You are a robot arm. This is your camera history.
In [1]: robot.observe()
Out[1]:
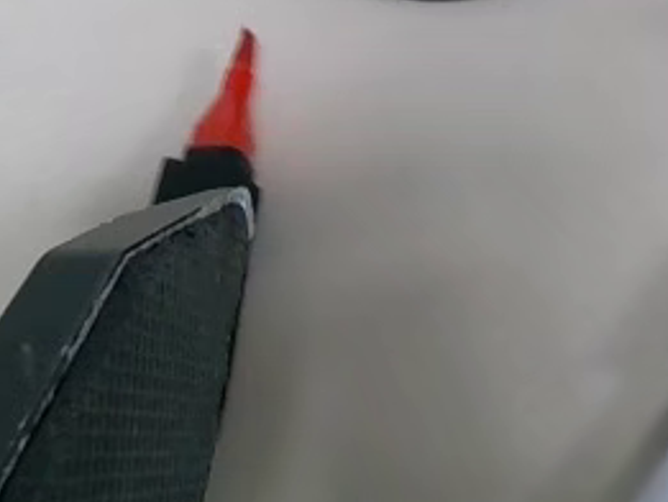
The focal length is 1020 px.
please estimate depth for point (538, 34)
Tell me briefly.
16 centimetres.
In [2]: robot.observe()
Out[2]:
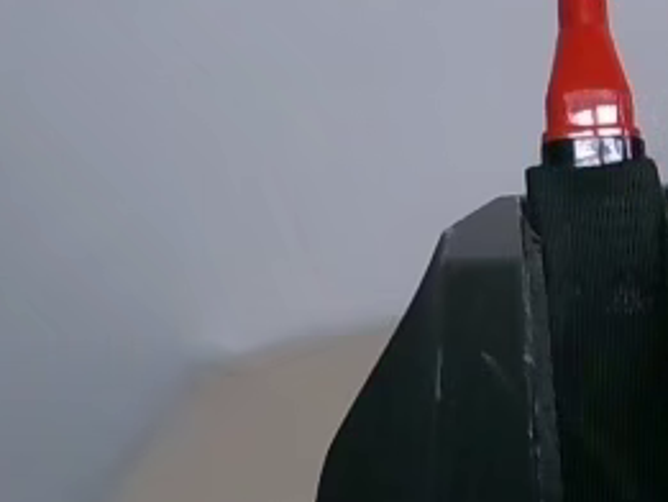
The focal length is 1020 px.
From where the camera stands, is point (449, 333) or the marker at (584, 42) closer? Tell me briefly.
It looks like point (449, 333) is nearer.
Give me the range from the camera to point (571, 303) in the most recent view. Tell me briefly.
Roughly 8 centimetres.
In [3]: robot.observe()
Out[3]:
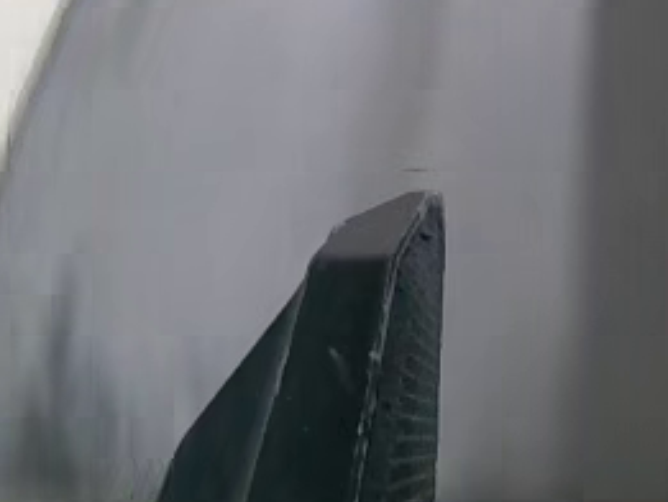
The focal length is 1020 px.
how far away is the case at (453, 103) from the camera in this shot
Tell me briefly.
Close to 16 centimetres.
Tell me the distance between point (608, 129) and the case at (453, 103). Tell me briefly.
That's roughly 3 centimetres.
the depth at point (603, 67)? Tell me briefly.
16 centimetres or so.
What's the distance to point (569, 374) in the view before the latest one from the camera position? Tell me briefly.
Looks like 8 centimetres.
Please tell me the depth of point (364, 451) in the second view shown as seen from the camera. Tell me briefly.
Looks like 7 centimetres.
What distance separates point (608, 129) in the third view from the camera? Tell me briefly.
I'd estimate 15 centimetres.
